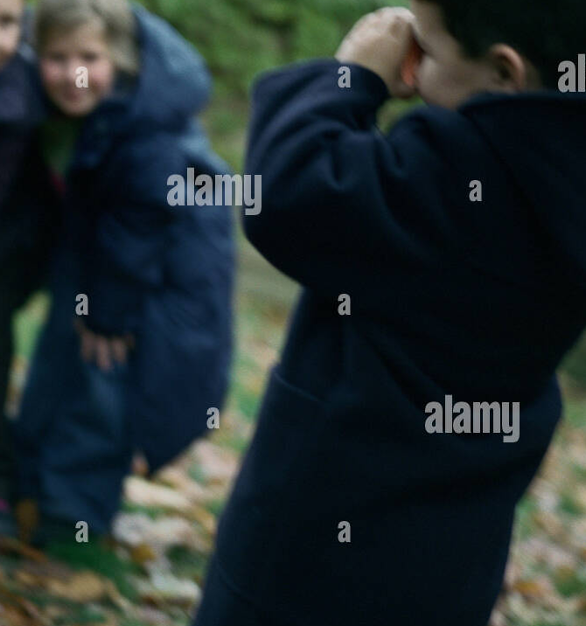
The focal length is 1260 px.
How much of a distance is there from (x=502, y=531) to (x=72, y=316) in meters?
2.28

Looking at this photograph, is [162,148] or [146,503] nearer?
[162,148]

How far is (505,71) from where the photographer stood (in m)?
1.80

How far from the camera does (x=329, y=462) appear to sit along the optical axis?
1.83m

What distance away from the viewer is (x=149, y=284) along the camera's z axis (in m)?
3.79

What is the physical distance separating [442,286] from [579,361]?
8530 mm

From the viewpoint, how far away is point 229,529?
1.95 m

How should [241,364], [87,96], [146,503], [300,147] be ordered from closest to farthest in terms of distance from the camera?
1. [300,147]
2. [87,96]
3. [146,503]
4. [241,364]

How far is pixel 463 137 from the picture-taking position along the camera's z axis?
173cm

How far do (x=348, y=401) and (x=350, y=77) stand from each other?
462mm

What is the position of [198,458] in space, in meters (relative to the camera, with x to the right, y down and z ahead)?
(-0.41, 0.63, 5.49)

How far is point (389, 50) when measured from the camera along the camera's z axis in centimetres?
183

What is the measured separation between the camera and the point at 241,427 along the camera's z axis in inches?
241

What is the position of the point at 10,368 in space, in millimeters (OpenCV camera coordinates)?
(-915, 180, 4057)

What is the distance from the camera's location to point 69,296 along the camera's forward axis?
157 inches

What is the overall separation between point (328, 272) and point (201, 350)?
7.22ft

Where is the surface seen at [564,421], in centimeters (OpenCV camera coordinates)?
(167, 66, 795)

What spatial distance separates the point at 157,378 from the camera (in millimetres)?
3912

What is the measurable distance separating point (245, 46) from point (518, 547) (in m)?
5.09

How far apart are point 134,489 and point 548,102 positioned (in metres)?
3.37

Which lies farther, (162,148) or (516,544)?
(516,544)

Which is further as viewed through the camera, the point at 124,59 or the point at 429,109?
the point at 124,59

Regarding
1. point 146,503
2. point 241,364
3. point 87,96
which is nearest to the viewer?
point 87,96
